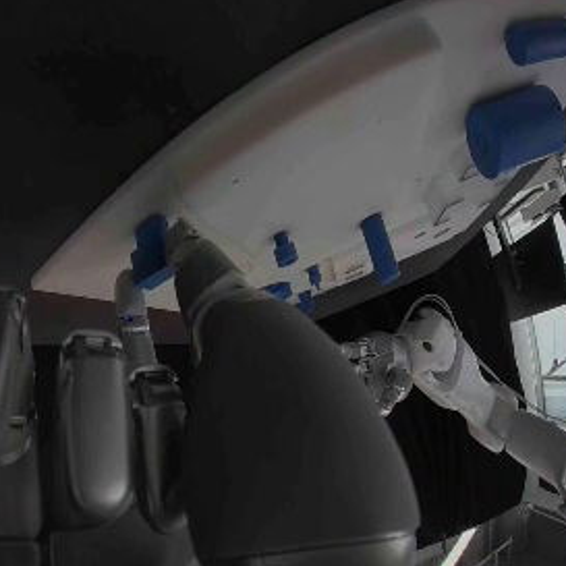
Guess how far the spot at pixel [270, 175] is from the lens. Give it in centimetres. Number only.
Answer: 11
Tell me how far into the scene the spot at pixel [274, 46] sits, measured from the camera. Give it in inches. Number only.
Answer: 3
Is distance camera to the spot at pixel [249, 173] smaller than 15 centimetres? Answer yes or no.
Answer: Yes.
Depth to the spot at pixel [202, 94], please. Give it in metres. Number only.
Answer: 0.09
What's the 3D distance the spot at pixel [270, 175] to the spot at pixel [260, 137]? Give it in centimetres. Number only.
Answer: 2
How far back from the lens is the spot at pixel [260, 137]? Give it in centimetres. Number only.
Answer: 10
